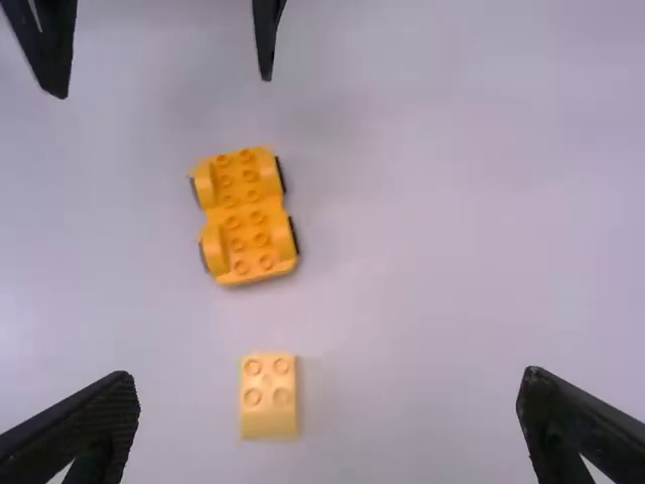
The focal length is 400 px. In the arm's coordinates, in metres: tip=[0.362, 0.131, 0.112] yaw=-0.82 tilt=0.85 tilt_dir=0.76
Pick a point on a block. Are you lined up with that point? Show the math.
Block: pixel (269, 396)
Where the gripper would land if lowered vertically: (328, 402)
Offset right in the image ≈ -0.033 m
Offset up in the image ≈ 0.004 m
Image right, in the arm's axes = (cos(yaw), sin(yaw)) = (cos(-0.82), sin(-0.82)) = (0.682, -0.731)
Image up, in the arm's axes = (-sin(yaw), cos(yaw)) = (0.731, 0.682)
Move = offset right × image right + offset up × image up = -0.033 × (0.682, -0.731) + 0.004 × (0.731, 0.682) = (-0.020, 0.027) m
Goal = tip + move = (0.362, 0.131) + (-0.020, 0.027) = (0.342, 0.158) m
Length of the move = √((-0.020)² + 0.027²) = 0.034 m
Lined up (within 0.02 m)? 0.034 ≥ 0.02, so no
